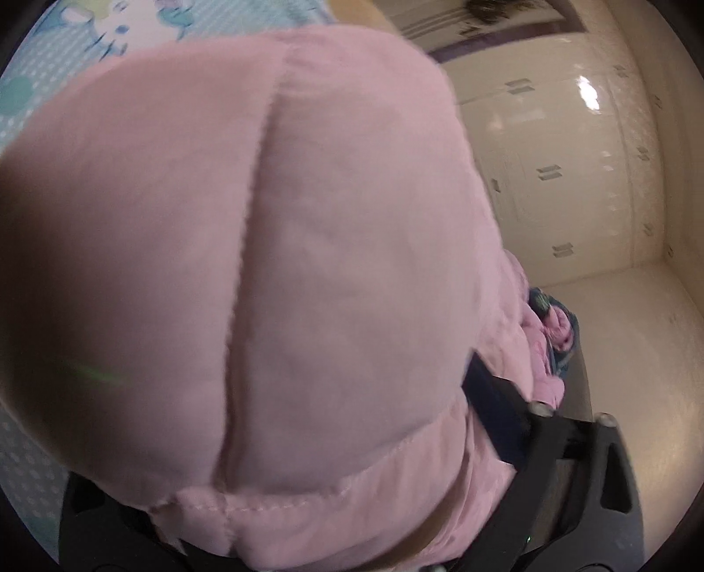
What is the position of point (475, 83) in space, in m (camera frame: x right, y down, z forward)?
(1.054, -1.669, 1.676)

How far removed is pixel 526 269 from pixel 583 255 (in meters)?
0.702

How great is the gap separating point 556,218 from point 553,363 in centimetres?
166.6

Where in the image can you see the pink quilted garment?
(308, 264)

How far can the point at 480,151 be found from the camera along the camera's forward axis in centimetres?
202.2

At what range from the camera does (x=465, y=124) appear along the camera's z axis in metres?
1.933

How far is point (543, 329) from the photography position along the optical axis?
115.8 centimetres

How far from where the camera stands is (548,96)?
1.427m

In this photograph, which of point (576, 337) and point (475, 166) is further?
point (475, 166)

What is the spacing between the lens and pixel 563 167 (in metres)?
1.720

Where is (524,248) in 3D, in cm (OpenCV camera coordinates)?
(174.1, -31.7, 233.0)

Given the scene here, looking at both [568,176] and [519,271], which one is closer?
[519,271]

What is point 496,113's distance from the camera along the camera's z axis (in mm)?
1757

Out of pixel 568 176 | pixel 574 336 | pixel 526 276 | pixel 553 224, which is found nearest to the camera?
pixel 574 336

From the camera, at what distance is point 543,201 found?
199.0 cm

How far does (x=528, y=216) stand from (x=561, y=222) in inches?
14.63

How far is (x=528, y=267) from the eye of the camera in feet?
7.889

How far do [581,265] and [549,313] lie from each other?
1616 mm
